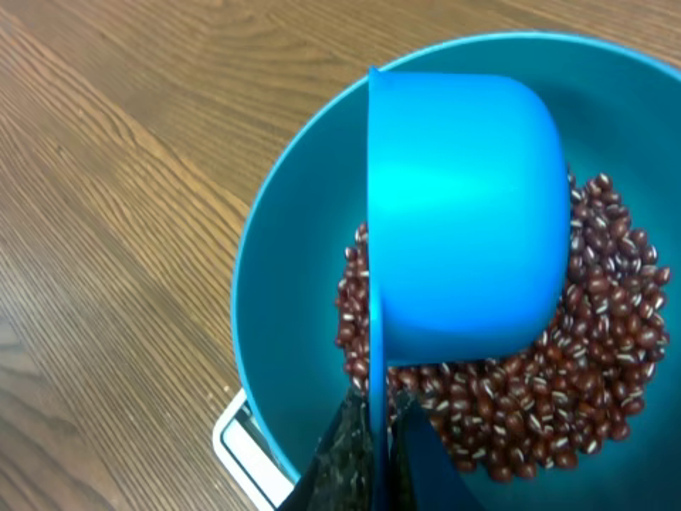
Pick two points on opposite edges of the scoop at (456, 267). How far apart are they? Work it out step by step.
Physical span ≈ 4.6 cm
Opposite edges: (369, 267), (565, 267)
Span in the image = 565 - 369 = 196 px
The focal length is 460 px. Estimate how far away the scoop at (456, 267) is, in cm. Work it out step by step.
Depth = focal length · physical span / span in the image = 460 · 4.6 / 196 = 10.8 cm
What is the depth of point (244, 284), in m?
0.16
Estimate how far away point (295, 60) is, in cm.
33.1
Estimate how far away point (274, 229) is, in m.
0.17
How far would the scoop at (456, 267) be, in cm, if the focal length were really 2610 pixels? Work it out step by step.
Depth = focal length · physical span / span in the image = 2610 · 4.6 / 196 = 61.3 cm
